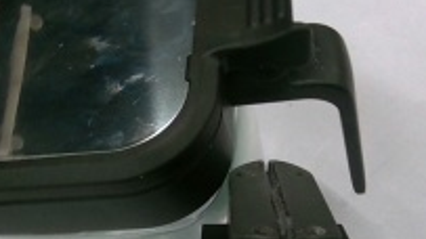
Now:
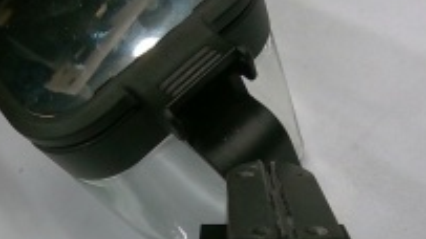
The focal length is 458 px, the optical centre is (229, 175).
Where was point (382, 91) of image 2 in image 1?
[374, 139]
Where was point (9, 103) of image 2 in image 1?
moved
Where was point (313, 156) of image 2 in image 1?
hidden
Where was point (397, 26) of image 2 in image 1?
[391, 68]
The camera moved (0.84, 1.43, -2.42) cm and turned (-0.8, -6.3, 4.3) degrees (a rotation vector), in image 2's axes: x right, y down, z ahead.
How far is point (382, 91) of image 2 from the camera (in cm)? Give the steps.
In image 1: (374, 139)
Lens distortion: small
Corrected for the turn = (374, 139) rotated by (0.8, 6.3, -4.3) degrees = (428, 118)
Disparity in x = 428 - 382 = 46 px
Pixels from centre = 428 - 229 = 199 px
Depth = (focal length * move right - pixels from centre * move ahead) / disparity = (458 * 0.84 - 199 * (-2.42)) / 46 = (384.72 - (-481.58)) / 46 = 866.3 / 46 = 18.8 cm
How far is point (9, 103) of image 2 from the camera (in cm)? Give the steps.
In image 1: it moved, so can't triangulate
Depth: about 11.4 cm
